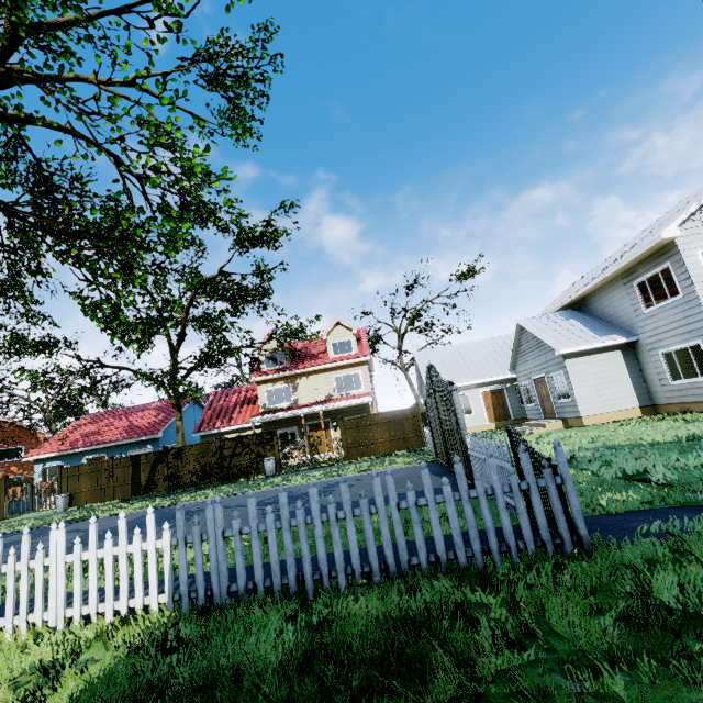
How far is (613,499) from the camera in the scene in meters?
5.35

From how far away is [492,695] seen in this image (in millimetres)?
2035

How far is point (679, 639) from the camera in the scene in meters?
2.23

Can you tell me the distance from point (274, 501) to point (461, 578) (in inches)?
355

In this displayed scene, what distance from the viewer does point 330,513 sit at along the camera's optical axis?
400 cm

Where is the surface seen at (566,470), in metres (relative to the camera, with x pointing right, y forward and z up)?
(2.34, 3.83, -1.30)

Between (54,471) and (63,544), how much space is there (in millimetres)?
29547

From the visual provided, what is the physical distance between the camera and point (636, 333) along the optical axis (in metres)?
15.2

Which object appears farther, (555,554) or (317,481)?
(317,481)

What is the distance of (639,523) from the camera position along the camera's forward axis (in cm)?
445

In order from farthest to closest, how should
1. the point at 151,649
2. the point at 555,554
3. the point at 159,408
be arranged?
1. the point at 159,408
2. the point at 555,554
3. the point at 151,649

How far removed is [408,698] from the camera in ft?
6.98

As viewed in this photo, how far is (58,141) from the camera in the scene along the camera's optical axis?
28.7 feet

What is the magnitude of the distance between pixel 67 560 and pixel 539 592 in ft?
16.9

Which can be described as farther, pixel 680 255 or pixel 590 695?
pixel 680 255

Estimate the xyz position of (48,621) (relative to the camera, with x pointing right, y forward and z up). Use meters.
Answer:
(-3.52, 4.09, -3.14)

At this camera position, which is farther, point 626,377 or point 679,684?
point 626,377

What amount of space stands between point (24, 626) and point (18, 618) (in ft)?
0.44

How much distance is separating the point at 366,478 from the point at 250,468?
9.55 m

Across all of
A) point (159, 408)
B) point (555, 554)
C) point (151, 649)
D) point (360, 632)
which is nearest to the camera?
point (360, 632)

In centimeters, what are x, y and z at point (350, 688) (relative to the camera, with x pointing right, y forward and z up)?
(0, 230, -221)

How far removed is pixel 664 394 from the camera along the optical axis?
47.0ft

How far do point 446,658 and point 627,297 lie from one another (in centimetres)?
1786
